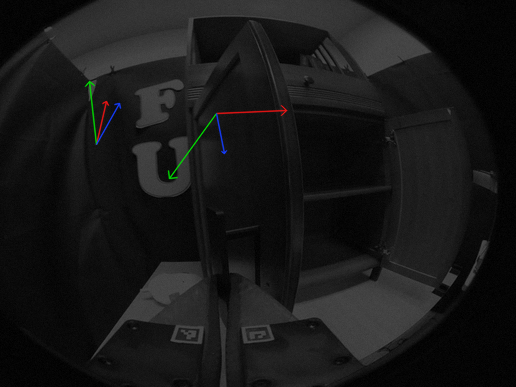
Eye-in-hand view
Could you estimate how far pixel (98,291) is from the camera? It's about 492 mm away.
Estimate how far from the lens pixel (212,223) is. Around 121 mm.
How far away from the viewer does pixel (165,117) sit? Approximately 719 mm.
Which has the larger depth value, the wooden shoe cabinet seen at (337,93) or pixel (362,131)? Pixel (362,131) is deeper.
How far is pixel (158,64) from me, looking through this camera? Maybe 695 mm.
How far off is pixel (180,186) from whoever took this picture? Roughly 747 mm from the viewpoint.
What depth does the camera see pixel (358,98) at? It's roughly 382 mm from the lens.
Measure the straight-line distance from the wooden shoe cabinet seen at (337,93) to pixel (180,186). Approximately 714 mm.
